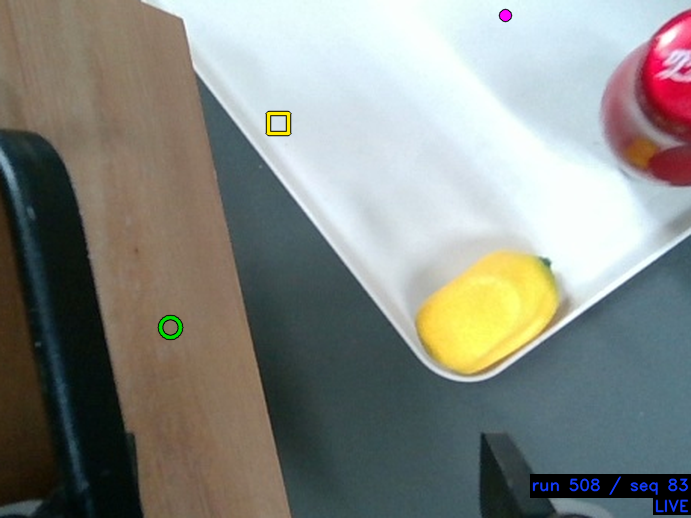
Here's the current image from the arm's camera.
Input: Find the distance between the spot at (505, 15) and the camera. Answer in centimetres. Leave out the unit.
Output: 32.2
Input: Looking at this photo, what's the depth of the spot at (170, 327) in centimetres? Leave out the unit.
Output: 17.6
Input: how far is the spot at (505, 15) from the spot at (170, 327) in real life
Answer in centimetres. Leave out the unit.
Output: 25.7
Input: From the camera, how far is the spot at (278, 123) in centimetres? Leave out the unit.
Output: 38.9
